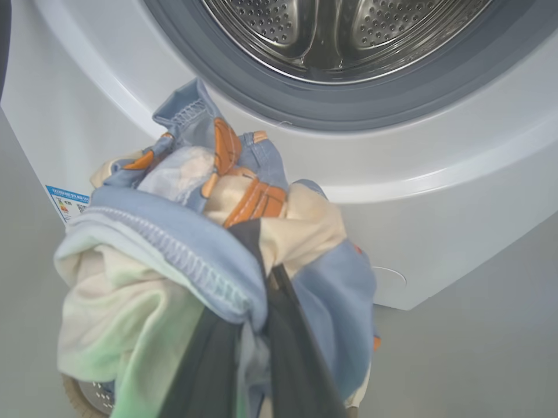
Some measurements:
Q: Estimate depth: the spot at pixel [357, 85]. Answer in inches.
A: Approximately 10.0 inches.
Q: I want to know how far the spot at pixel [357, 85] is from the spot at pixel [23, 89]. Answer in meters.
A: Approximately 0.306 meters.
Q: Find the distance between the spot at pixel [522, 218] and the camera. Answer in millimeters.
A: Approximately 299 millimeters.
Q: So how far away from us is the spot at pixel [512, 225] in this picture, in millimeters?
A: Approximately 308 millimeters.
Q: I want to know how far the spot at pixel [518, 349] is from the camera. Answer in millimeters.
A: Approximately 495 millimeters.
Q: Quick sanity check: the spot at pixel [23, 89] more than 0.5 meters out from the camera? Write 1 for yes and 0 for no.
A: 0
